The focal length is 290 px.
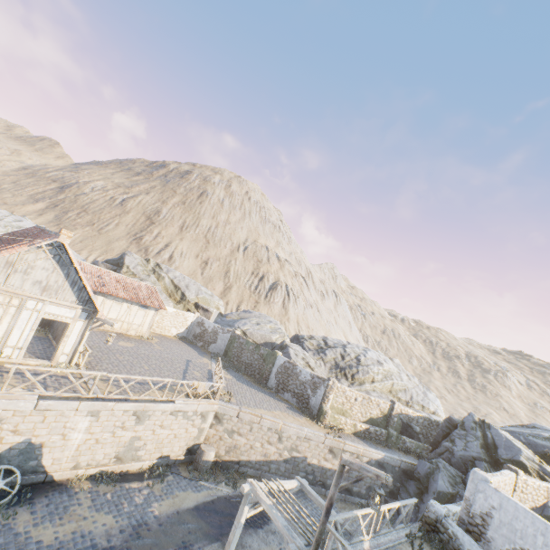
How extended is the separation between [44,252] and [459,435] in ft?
90.6

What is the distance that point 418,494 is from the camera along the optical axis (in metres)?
18.5

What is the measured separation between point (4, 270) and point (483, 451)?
2884 cm

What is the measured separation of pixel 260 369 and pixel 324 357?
8012 mm

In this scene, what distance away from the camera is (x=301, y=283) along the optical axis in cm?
7601

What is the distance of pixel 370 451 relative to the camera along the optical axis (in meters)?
19.4

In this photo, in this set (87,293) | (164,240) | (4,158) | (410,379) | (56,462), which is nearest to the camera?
(56,462)

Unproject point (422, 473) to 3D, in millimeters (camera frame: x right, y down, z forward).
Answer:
(9821, 13194, 19081)

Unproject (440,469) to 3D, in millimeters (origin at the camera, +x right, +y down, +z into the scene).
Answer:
(10681, 12495, 18484)

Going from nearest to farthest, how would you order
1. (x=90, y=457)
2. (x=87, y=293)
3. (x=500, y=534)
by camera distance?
(x=500, y=534), (x=90, y=457), (x=87, y=293)

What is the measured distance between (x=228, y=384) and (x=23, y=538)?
1363 centimetres

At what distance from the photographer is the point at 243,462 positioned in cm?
1754

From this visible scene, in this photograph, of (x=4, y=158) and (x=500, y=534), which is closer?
(x=500, y=534)

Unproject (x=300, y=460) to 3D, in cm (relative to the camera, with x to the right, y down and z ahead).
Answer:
(165, 1183, 1833)

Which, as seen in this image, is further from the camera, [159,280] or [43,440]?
[159,280]

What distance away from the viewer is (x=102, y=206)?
2540 inches

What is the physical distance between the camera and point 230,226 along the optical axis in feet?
258

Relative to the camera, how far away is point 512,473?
49.0 ft

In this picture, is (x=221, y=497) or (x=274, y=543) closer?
(x=274, y=543)

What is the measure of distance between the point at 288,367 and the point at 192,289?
59.8 feet

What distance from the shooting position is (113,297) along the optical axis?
79.3ft

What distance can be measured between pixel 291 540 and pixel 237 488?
7.83 m

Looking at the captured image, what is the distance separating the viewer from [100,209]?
6341 cm
